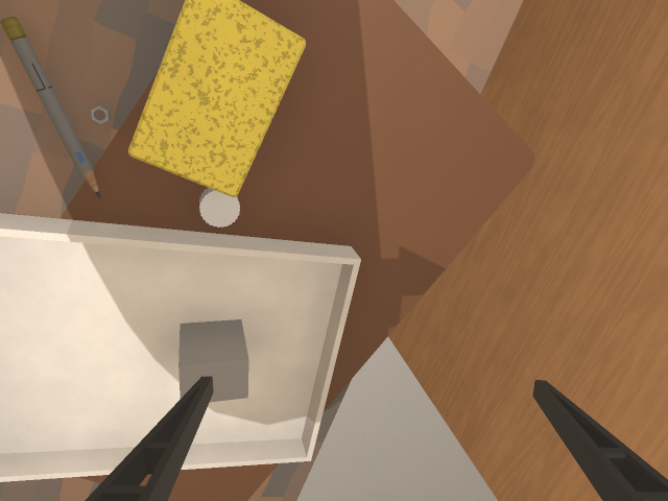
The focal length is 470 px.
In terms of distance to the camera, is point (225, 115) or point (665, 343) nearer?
point (225, 115)

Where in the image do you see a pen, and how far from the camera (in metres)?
(49, 99), 0.276 metres

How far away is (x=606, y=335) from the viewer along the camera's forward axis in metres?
0.59

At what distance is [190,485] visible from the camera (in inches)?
17.21

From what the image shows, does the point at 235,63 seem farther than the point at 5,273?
No

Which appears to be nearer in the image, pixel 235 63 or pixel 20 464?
pixel 235 63

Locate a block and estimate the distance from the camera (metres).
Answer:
[214, 358], 0.327 metres

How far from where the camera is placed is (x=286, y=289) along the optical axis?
1.239 feet

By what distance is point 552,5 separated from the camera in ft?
2.68

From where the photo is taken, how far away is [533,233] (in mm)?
734

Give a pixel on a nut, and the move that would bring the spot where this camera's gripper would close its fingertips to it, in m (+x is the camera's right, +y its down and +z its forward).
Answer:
[100, 120], offset (-0.156, -0.116, 0.175)

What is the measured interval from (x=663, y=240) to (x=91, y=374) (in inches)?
24.32

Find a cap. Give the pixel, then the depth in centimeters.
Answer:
(218,208), 32.5 centimeters

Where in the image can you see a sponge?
(216,93)

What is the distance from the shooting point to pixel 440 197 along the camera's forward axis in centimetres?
38.6

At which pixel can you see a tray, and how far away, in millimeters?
(124, 341), 357 millimeters

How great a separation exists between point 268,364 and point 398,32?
0.923 ft

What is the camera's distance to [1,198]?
299 mm

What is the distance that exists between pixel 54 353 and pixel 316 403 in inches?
8.36

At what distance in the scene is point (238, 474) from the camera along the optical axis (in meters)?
0.45

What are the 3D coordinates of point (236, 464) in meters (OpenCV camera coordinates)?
(-0.086, 0.188, 0.408)

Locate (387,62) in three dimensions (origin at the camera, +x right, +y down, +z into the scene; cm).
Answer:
(3.8, -13.4, 33.0)

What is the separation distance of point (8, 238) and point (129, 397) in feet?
0.50
